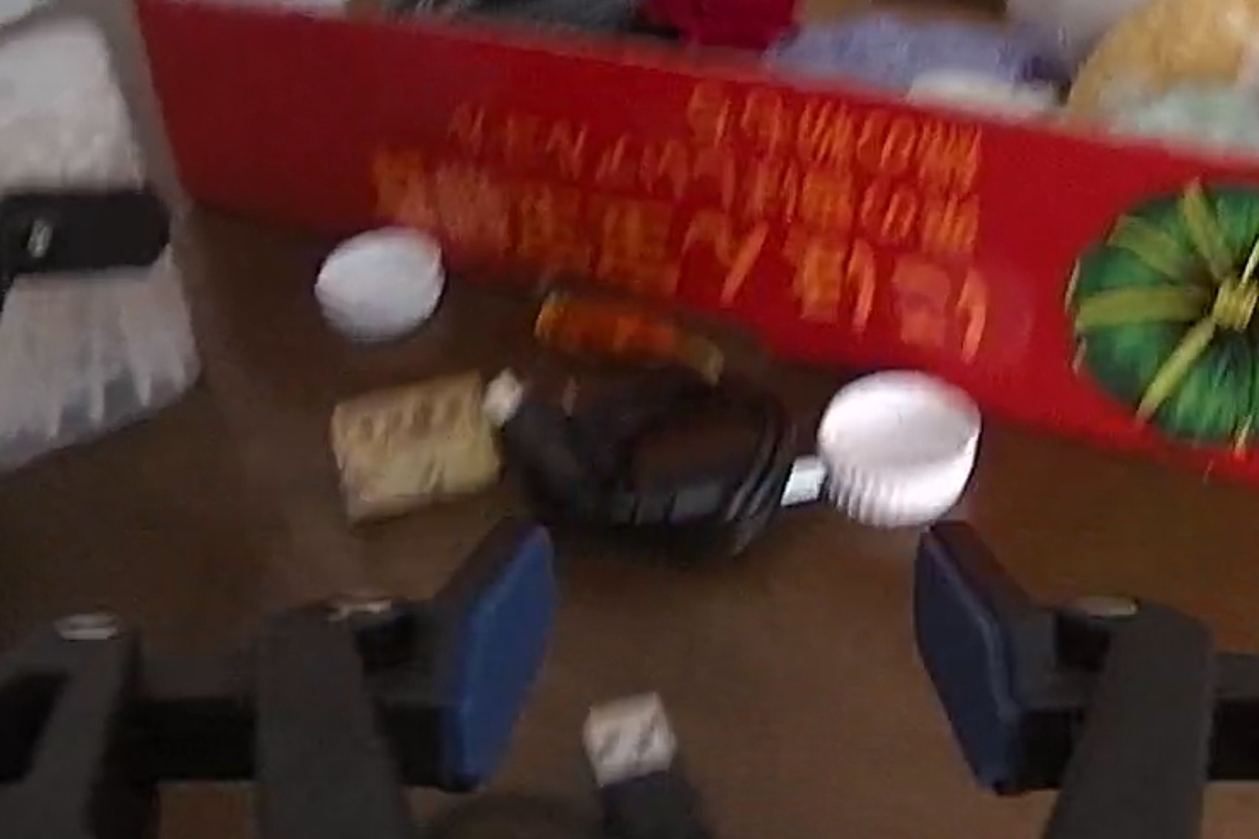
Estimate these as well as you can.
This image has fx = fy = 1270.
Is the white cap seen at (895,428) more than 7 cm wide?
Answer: no
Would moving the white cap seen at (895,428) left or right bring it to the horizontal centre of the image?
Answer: left
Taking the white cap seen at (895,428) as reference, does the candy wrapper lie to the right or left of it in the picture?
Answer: left
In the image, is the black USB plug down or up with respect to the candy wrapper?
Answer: down
